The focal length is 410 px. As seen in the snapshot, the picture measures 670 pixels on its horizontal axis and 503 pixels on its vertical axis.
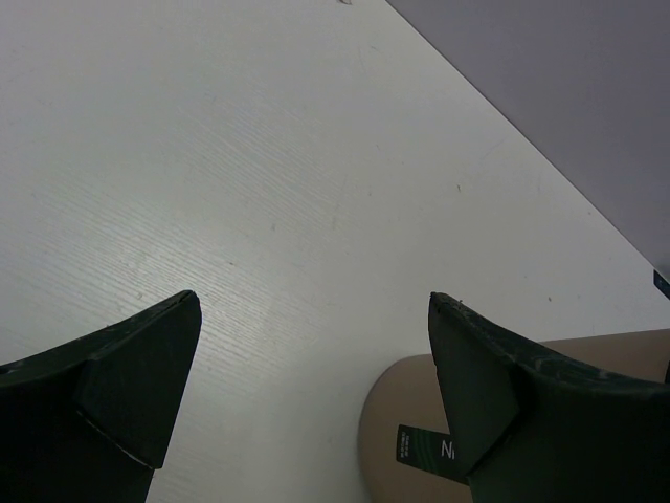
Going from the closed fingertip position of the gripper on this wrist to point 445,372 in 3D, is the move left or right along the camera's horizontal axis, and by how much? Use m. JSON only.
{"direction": "right", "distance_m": 0.042}

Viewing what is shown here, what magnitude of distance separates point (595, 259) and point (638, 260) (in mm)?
148

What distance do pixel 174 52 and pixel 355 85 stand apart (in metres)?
0.193

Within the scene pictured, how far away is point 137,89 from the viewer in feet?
1.089

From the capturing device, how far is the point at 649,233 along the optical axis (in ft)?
2.241

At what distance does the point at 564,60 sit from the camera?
501 mm

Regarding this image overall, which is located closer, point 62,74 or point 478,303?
point 62,74

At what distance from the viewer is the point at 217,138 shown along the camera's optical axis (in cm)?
35.8

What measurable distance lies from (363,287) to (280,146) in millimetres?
157

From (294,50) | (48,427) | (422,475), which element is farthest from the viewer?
(294,50)

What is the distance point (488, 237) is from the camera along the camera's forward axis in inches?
20.28

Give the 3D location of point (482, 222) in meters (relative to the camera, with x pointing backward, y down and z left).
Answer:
(-0.515, -0.041, -0.195)

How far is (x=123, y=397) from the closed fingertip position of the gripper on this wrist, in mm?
71

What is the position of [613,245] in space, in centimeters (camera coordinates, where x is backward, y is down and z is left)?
(-68.1, -1.6, -48.0)

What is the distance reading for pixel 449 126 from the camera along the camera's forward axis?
524 mm

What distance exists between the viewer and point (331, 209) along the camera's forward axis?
0.403m

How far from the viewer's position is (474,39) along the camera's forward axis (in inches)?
20.41

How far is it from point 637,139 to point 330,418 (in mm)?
552

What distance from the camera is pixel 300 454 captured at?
0.335m

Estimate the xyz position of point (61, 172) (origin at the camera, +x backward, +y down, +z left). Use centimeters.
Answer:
(-29.1, -5.9, 19.0)

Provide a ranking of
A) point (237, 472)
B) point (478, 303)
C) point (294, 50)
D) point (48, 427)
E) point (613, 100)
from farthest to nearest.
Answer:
point (613, 100)
point (478, 303)
point (294, 50)
point (237, 472)
point (48, 427)

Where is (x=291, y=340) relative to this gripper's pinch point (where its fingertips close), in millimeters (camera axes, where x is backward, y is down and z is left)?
(-203, 56, 25)

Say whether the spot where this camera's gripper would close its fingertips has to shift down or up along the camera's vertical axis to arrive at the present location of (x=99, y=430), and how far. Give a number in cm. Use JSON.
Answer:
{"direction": "down", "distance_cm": 2.0}

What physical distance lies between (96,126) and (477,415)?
1.080 ft

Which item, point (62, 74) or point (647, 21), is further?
point (647, 21)

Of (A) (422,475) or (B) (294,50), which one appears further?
(B) (294,50)

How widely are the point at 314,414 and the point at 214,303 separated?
127 mm
